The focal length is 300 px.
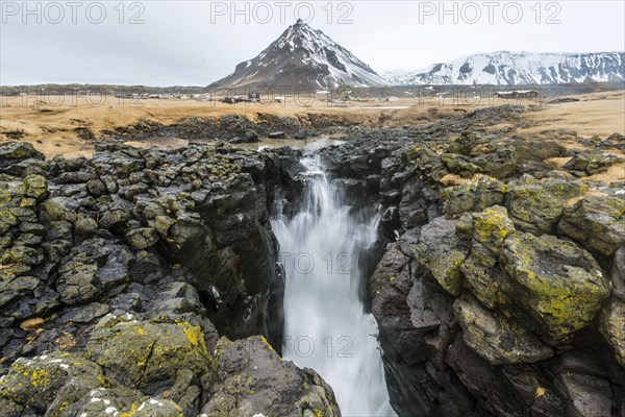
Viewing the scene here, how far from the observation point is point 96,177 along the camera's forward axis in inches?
524

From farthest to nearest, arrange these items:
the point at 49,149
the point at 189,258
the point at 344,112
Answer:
the point at 344,112
the point at 49,149
the point at 189,258

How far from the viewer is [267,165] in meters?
22.9

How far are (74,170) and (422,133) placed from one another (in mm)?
30509

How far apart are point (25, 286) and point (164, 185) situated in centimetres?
678

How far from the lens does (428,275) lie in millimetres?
11688

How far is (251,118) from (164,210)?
38.8 metres

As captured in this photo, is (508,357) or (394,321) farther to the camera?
(394,321)

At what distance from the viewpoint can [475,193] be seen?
12227 millimetres

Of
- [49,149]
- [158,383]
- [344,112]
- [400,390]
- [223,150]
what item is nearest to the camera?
[158,383]

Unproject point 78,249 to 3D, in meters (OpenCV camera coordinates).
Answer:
(-7.88, 1.39, 9.95)

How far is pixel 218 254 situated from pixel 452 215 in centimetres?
1075

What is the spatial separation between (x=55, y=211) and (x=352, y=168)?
21.1 metres

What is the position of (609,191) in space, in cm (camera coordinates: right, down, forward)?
(984, -57, 977)

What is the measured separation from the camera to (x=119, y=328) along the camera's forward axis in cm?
630

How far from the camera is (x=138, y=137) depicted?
112 ft

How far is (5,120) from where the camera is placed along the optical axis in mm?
25969

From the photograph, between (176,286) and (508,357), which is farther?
(176,286)

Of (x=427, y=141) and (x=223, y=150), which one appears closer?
(x=223, y=150)

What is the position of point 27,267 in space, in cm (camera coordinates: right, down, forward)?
(-838, 173, 868)

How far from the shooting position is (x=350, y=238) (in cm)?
2427

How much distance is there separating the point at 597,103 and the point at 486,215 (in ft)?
171

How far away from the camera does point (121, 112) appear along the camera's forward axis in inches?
1463
